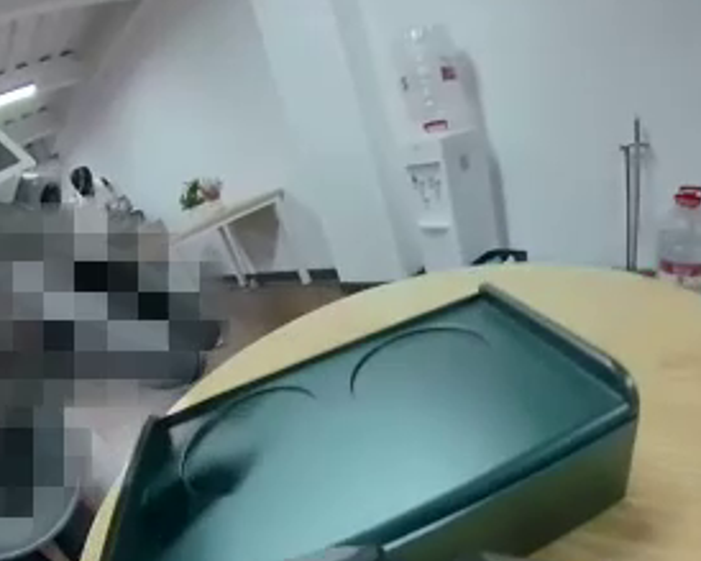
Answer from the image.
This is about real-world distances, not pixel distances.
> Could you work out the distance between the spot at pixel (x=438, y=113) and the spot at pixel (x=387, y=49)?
Roughly 0.51 m.
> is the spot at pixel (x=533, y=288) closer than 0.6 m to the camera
Yes.
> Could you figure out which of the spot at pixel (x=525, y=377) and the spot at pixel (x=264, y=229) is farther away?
The spot at pixel (x=264, y=229).
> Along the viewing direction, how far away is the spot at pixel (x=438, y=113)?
Roughly 1.59 m.
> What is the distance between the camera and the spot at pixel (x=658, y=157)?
Roughly 1.27 m.
